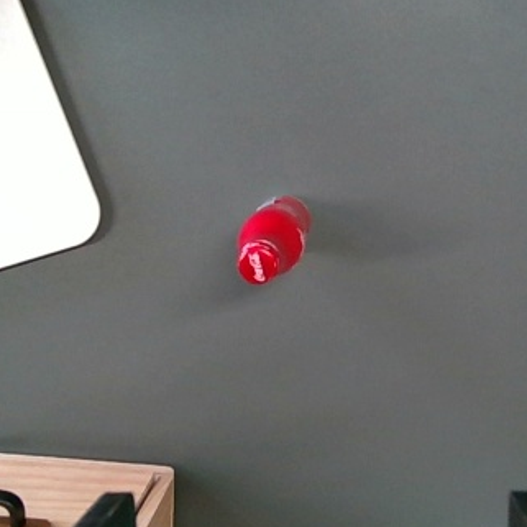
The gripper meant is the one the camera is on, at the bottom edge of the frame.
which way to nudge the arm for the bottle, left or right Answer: Pretty sure it's left.
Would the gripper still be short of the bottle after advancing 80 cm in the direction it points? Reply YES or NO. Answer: NO.
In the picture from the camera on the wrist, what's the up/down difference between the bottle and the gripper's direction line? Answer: Target offset 5.0 cm up.
